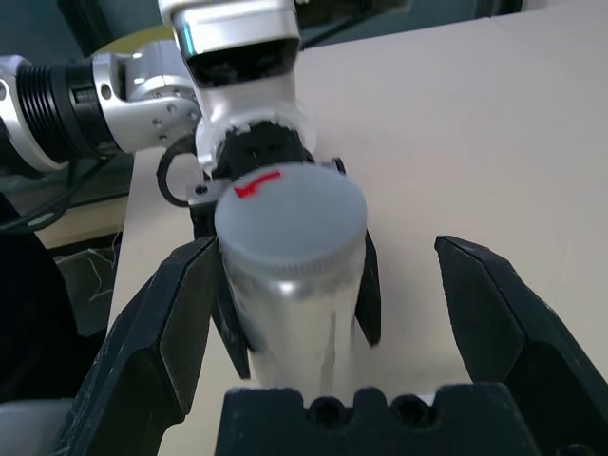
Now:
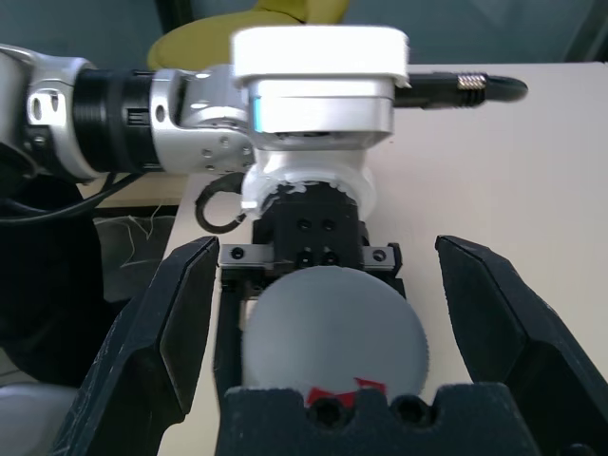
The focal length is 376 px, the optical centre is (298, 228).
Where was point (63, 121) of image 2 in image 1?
[12, 109]
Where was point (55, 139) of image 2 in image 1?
[8, 129]
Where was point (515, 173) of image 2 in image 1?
[437, 116]
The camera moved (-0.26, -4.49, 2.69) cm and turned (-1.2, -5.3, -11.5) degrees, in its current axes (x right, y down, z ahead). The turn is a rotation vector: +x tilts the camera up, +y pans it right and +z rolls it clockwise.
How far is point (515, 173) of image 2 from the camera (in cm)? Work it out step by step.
Same point in image 1: (437, 116)
Lens distortion: small
Without the rotation = (437, 116) rotated by (1.2, 5.3, 11.5) degrees = (501, 138)
Shift in y = 138 − 173 = -35 px
Pixels from centre = 138 − 228 = -90 px
Depth = (focal length × move down − pixels from centre × move ahead) / shift = (376 × (-4.49) − (-90) × 2.69) / (-35) = (-1688.24 − (-242.1)) / (-35) = -1446.14 / (-35) = 41.3 cm
